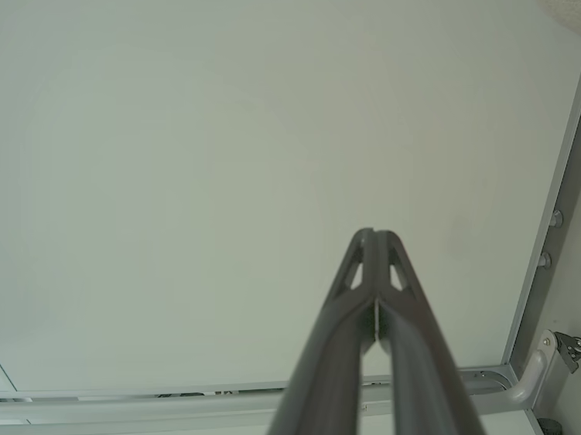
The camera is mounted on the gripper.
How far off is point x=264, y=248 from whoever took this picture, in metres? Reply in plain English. From where the picture was taken, point x=264, y=248 is about 0.745 m away.
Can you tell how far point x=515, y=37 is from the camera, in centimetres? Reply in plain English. Relative to the camera, point x=515, y=37 sits at a depth of 51.9 cm.
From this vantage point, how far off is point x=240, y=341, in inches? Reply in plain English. The depth of point x=240, y=341 is 34.3 in.
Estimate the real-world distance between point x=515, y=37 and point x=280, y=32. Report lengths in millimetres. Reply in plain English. From point x=515, y=37 to point x=280, y=32 it is 358 mm.
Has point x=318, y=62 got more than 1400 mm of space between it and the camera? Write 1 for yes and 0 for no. 0
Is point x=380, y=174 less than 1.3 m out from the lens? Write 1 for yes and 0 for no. 1
